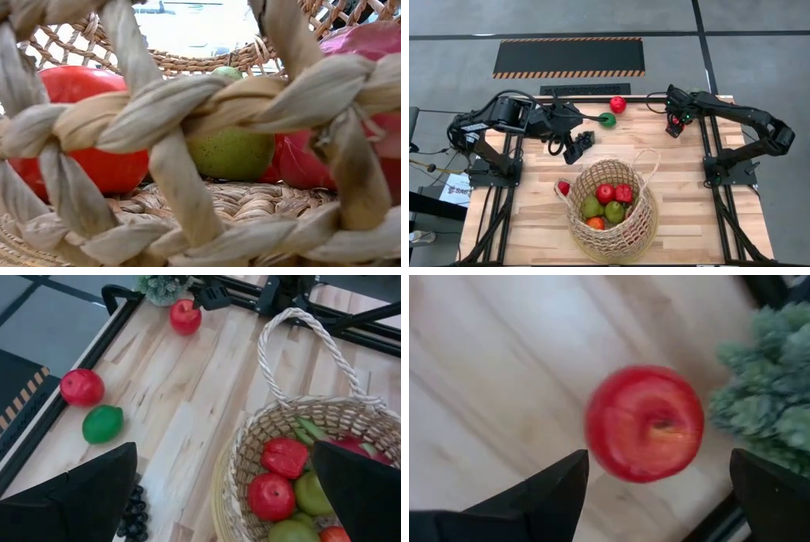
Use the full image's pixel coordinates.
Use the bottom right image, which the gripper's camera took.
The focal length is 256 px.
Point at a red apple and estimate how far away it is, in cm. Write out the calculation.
Position in the image: (645, 424)
Edge pixels: (585, 424), (702, 424)
Apparent size = 702 - 585 = 117 px
True size: about 7.5 cm
Distance = focal length * true size / apparent size = 256 * 7.5 / 117 = 16.4 cm
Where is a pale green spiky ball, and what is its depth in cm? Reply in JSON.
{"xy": [807, 408], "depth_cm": 12.2}
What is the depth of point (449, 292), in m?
0.171
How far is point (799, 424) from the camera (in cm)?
12.2
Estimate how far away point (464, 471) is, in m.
0.191
